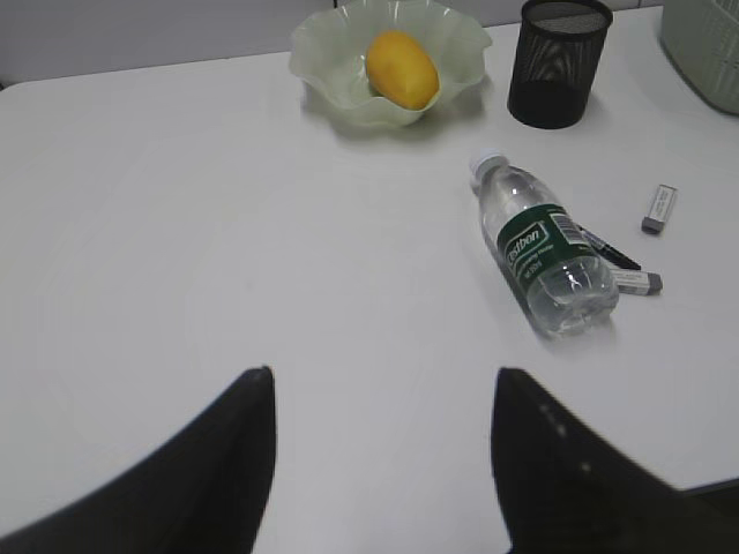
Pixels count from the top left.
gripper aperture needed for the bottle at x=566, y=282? About 5.9 cm.
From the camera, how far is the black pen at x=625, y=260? About 45.1 cm.
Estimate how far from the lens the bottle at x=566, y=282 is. About 38.3 cm.
